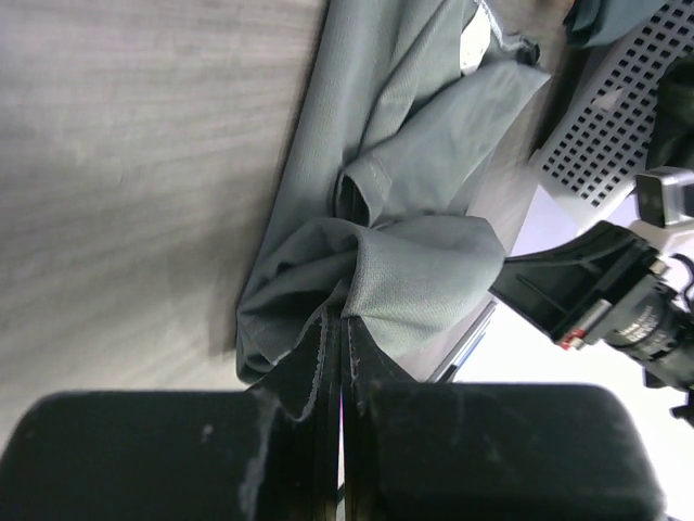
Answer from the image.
* **depth to the surface at x=611, y=199 (inches):** 17.9
* **the surface at x=64, y=149 or the surface at x=241, y=193 farther away:** surface at x=241, y=193
* **the surface at x=93, y=380 distance from viewpoint (inches):** 4.8
* **the surface at x=244, y=177 z distance from camera (inches):** 5.4
* **the surface at x=189, y=204 distance from lens (inches):** 4.9
* **lens-to-surface at x=552, y=413 distance (inches):** 1.3
* **Distance (the surface at x=64, y=149, the surface at x=241, y=193) (inches):** 2.2
